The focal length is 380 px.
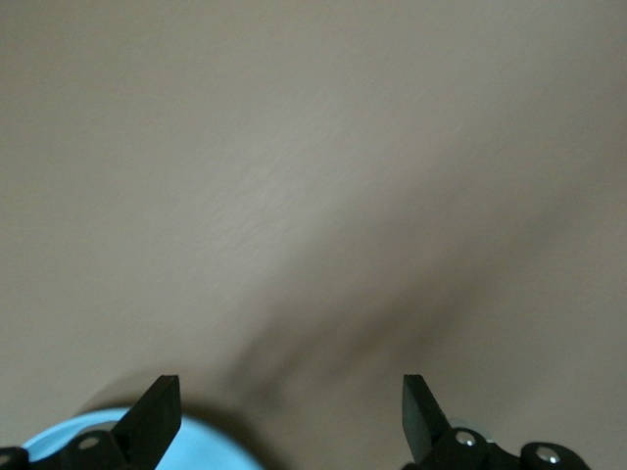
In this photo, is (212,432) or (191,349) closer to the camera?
(212,432)

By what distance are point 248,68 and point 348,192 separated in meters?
0.10

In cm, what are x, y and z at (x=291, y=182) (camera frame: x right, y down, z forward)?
(-1.5, -3.5, 23.4)

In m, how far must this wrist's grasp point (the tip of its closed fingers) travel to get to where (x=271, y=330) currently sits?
0.07

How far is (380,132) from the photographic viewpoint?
0.23 meters

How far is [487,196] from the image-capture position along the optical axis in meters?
0.23

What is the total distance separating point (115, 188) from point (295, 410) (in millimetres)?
179

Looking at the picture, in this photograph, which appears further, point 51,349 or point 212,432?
point 51,349

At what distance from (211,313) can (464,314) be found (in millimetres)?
157

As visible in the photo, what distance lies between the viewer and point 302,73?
232 millimetres

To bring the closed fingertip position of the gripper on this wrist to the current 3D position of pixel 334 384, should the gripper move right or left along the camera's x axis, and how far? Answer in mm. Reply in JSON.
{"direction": "right", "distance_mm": 22}

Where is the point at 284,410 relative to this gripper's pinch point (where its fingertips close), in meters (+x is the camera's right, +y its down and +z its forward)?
(-0.010, 0.045, 0.071)

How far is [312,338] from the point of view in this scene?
0.23 m

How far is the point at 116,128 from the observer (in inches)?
9.25

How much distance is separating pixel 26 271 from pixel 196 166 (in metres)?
0.13

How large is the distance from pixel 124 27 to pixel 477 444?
28.0 cm

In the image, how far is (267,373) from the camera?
23.5cm

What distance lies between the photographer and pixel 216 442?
220mm

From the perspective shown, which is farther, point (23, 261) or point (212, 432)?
point (23, 261)

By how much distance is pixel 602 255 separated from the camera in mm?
230

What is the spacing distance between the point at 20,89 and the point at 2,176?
56 mm

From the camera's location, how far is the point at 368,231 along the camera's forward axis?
233 mm

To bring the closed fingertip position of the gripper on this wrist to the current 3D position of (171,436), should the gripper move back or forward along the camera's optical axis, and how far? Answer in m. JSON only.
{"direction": "back", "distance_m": 0.024}

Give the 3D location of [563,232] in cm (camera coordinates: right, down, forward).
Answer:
(15.2, -0.4, 23.1)

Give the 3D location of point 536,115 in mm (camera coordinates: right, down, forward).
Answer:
(134, -76, 230)
